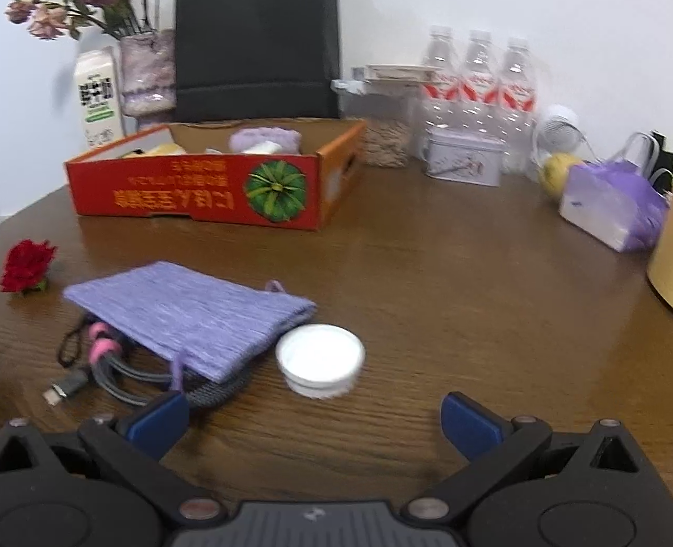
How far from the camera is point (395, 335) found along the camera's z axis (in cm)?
22.6

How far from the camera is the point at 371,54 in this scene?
566mm

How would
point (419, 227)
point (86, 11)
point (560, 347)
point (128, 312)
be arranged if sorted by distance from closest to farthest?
point (128, 312)
point (560, 347)
point (419, 227)
point (86, 11)

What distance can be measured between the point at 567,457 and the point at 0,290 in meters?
0.42

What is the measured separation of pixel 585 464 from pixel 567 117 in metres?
0.58

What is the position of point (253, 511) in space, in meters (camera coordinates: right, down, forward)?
(-0.013, 0.037, 0.052)

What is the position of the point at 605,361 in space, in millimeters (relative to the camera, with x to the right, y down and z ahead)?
(175, 53, 202)

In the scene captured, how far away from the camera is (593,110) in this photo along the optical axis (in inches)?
20.15

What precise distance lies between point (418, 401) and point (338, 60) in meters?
0.55

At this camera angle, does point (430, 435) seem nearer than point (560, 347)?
Yes

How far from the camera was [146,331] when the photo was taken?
18.4 cm

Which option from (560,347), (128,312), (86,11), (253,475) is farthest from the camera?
(86,11)

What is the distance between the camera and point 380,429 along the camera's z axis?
16.7cm

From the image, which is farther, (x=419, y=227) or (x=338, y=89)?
(x=338, y=89)

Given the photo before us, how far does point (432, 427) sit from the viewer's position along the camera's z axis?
6.61 inches

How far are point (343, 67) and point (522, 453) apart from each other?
0.64 metres

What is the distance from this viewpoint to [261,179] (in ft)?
1.09

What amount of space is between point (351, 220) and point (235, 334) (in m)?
0.21

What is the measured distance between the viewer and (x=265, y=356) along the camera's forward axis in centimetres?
20.5

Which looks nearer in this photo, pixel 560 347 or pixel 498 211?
pixel 560 347

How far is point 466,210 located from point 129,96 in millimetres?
557

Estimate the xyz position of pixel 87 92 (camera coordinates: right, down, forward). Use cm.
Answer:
(-41.4, -31.8, 50.7)

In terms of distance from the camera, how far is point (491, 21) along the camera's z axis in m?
0.49
